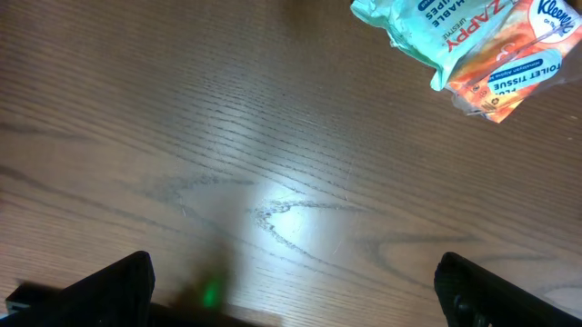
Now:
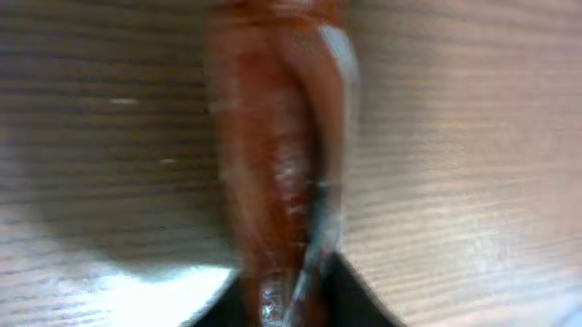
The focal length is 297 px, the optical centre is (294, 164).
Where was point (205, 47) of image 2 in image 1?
out of view
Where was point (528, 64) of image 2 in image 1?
out of view
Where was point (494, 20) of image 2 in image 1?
out of view
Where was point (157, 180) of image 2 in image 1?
[559, 148]
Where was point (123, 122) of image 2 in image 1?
[565, 128]
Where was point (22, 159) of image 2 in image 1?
[534, 130]
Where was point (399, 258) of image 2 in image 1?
out of view
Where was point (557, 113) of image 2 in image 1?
out of view
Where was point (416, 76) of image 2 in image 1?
out of view
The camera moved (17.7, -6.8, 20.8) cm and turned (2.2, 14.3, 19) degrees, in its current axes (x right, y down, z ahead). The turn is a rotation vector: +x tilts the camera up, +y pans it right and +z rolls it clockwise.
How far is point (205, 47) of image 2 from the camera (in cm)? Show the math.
Same point in image 1: out of view, so can't triangulate
Depth ~ 7.2 cm
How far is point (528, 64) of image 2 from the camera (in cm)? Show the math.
Same point in image 1: out of view, so can't triangulate
Depth ~ 11.2 cm
